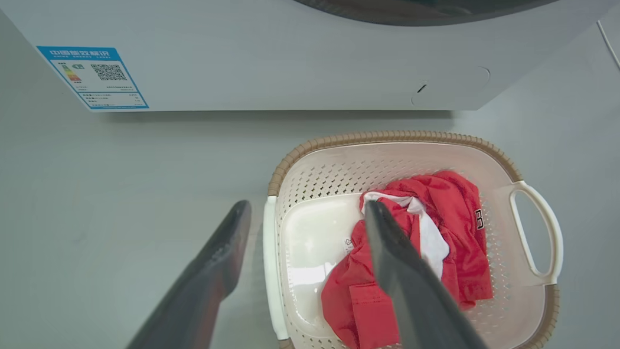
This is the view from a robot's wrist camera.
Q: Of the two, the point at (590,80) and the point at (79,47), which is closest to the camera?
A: Of the point at (590,80) and the point at (79,47), the camera is closer to the point at (79,47).
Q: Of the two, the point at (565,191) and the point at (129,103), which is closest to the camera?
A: Of the point at (565,191) and the point at (129,103), the camera is closer to the point at (129,103).
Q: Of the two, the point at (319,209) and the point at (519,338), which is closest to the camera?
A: Of the point at (319,209) and the point at (519,338), the camera is closer to the point at (519,338).
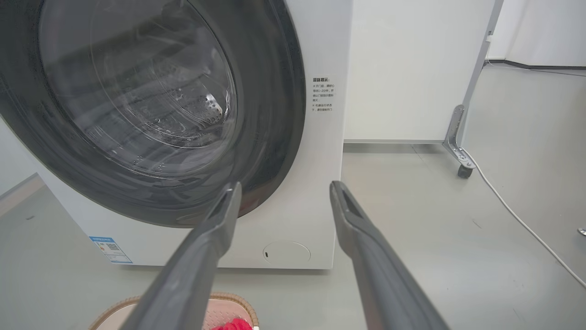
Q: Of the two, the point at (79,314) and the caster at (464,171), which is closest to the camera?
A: Of the point at (79,314) and the caster at (464,171), the camera is closer to the point at (79,314).
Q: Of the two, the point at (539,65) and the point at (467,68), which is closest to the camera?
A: Of the point at (539,65) and the point at (467,68), the camera is closer to the point at (467,68).
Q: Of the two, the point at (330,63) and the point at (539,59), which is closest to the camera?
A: Of the point at (330,63) and the point at (539,59), the camera is closer to the point at (330,63).
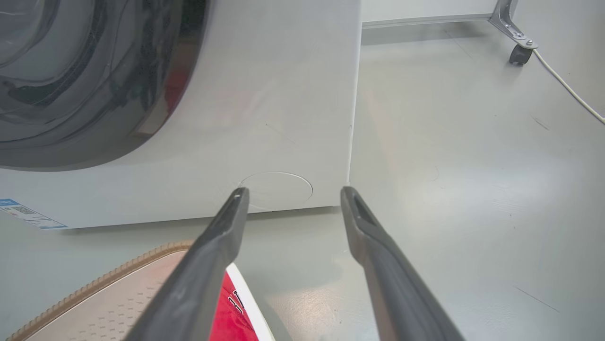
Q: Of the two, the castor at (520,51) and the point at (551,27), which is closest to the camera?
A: Of the castor at (520,51) and the point at (551,27), the camera is closer to the castor at (520,51).
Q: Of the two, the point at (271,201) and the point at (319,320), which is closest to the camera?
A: Of the point at (271,201) and the point at (319,320), the camera is closer to the point at (319,320).
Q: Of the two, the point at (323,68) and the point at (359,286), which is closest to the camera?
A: Of the point at (323,68) and the point at (359,286), the camera is closer to the point at (323,68).
